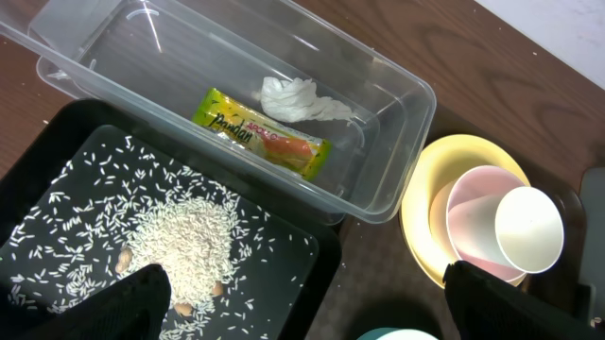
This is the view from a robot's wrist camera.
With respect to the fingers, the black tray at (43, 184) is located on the left.
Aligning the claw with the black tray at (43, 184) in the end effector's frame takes 22.9 cm to the left and 5.6 cm down.
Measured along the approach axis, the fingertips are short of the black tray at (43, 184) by 16.2 cm.
